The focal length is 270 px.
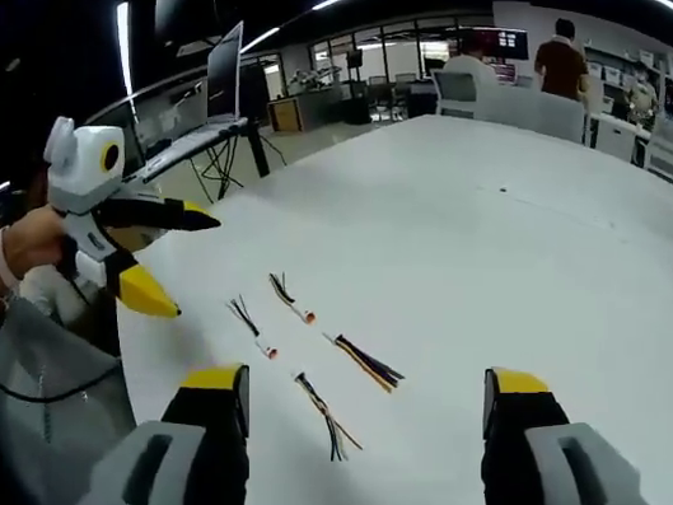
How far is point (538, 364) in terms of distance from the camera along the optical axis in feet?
0.523

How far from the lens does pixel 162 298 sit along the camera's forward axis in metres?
0.151

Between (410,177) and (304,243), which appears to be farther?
(410,177)

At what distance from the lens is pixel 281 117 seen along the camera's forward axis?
14.744 feet

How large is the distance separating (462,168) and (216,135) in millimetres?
522

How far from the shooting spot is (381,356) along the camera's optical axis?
0.681 feet

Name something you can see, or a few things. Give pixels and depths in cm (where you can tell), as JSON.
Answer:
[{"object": "cables", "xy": [249, 323]}, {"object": "screen", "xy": [224, 73], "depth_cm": 52.6}]

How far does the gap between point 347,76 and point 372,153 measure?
5168mm

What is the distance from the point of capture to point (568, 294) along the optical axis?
7.86 inches

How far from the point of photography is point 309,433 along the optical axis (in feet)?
0.541

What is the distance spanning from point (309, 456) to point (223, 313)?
186mm

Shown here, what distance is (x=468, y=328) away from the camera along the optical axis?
0.681ft

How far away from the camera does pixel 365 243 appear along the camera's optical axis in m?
0.335

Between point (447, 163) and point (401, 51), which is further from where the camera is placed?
point (401, 51)

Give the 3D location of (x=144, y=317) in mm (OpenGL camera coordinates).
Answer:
(-272, -89, -299)

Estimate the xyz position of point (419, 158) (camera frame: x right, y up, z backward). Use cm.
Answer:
(18.2, 21.2, -55.5)

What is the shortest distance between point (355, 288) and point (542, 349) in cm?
19.4

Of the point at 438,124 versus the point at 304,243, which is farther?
the point at 438,124
